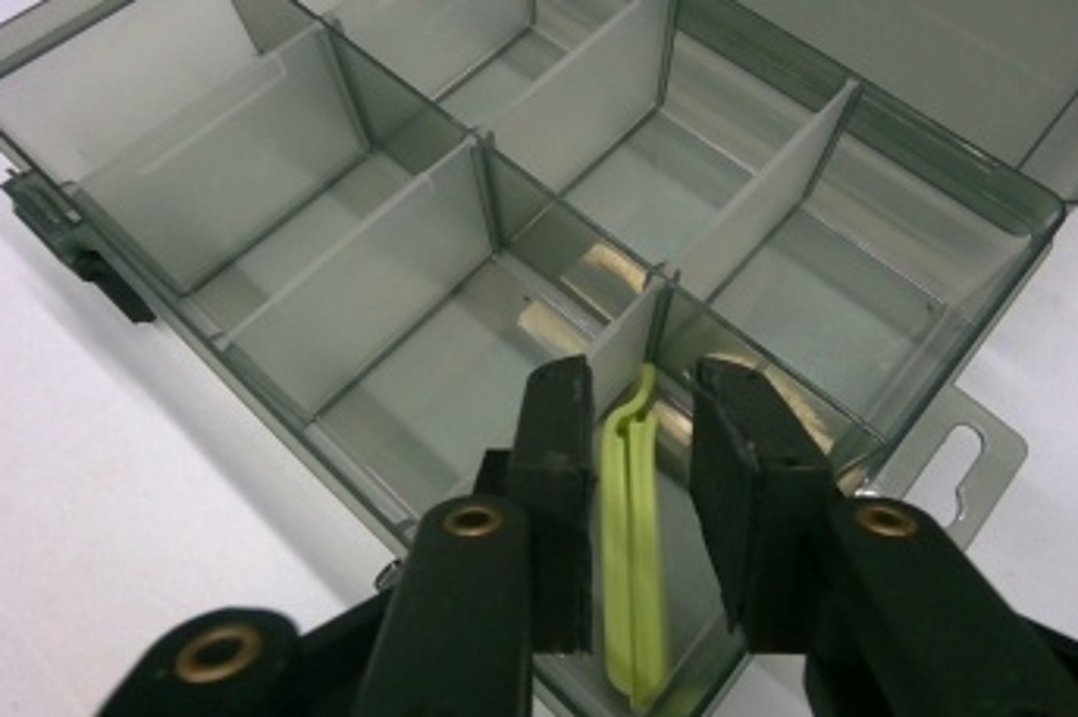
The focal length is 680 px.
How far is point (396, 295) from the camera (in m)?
0.148
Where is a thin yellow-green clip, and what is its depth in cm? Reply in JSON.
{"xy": [631, 530], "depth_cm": 13.5}
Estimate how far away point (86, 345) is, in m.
0.162
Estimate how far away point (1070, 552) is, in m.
0.144
